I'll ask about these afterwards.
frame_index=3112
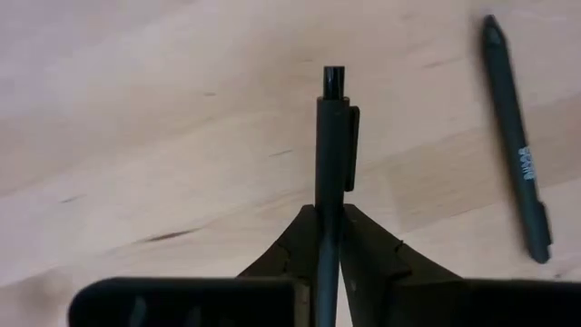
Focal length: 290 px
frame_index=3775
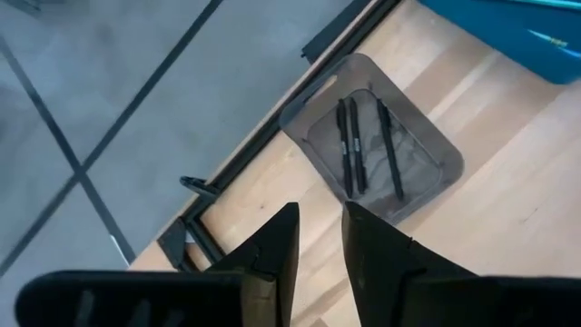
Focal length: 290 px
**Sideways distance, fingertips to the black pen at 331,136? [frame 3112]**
Estimate: 0.2 cm right.

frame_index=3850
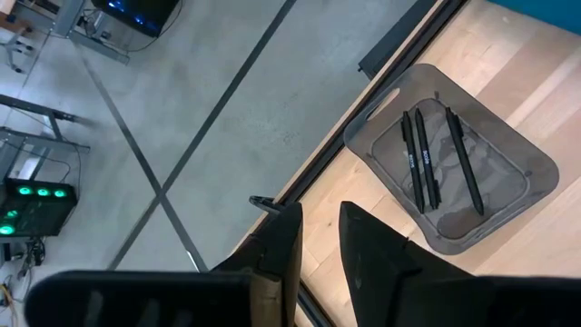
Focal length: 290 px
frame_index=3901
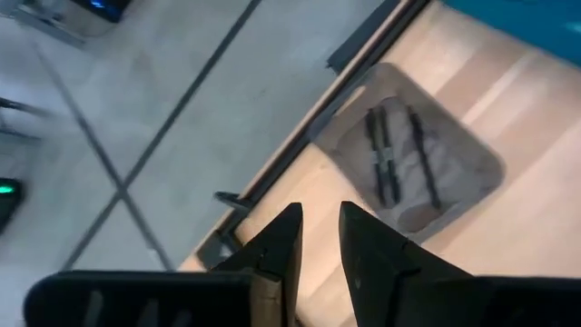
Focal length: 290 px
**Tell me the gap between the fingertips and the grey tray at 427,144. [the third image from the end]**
Approximately 32.2 cm.

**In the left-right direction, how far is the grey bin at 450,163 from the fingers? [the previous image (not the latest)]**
Probably 19.8 cm right.

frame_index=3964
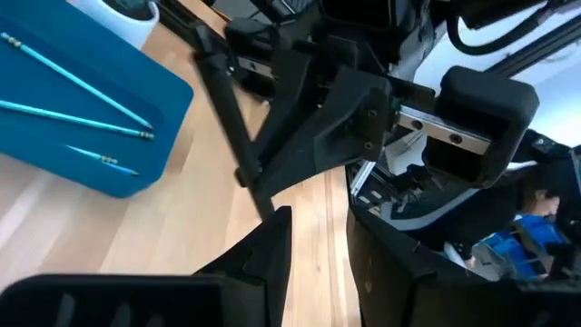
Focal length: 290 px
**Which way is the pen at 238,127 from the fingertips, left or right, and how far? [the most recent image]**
Probably 3.2 cm left.

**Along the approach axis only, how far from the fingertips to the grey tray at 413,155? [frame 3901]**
About 28.9 cm, forward only.

